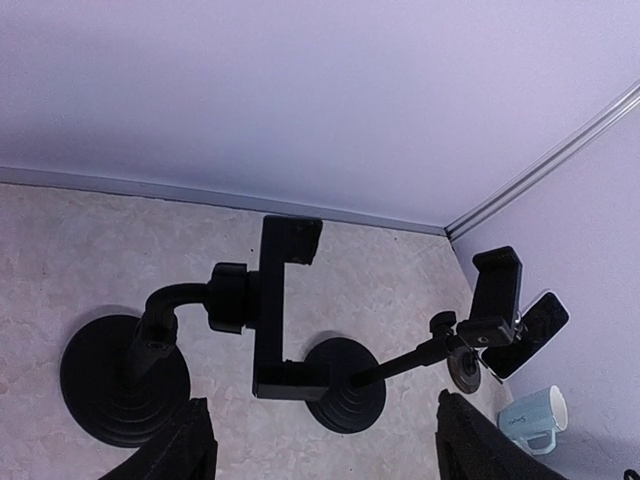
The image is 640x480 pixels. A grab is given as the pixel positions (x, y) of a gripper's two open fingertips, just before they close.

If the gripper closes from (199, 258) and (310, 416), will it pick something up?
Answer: Yes

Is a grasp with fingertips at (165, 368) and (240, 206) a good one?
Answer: Yes

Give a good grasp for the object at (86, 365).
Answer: [[192, 398], [231, 226]]

